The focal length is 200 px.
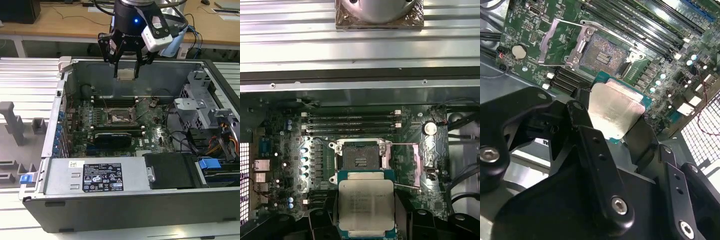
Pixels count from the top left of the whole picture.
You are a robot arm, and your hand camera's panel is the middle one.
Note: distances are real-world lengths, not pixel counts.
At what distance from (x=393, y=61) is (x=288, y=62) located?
192mm

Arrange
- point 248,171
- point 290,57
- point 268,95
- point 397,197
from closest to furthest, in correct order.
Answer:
point 397,197
point 268,95
point 248,171
point 290,57

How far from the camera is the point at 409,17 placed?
35.6 centimetres

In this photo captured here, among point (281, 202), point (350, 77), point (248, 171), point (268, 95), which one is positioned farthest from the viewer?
point (281, 202)

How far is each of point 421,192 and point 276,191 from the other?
0.23m

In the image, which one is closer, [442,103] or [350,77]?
[350,77]

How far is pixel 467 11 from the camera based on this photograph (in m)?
0.37

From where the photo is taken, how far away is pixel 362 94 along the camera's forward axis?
257 millimetres

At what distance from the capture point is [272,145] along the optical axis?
1.055 ft

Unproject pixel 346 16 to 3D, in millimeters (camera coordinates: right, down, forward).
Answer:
(-25, -186, 357)

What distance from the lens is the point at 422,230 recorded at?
9.5cm

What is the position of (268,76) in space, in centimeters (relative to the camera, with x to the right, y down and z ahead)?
(-8.3, -4.0, 17.9)

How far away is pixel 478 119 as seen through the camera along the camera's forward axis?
1.112 feet

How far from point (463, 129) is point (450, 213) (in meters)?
0.14

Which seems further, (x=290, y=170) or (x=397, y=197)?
(x=290, y=170)

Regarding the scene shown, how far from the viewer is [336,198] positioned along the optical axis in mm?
141

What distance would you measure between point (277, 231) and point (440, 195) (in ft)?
0.95

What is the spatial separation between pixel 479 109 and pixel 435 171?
0.13 metres

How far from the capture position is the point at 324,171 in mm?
319

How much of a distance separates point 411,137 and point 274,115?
229 millimetres

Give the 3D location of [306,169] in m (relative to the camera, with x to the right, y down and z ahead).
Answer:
(-0.086, 0.079, 0.316)

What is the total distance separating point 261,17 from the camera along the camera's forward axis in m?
0.36

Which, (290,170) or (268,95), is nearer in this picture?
(268,95)
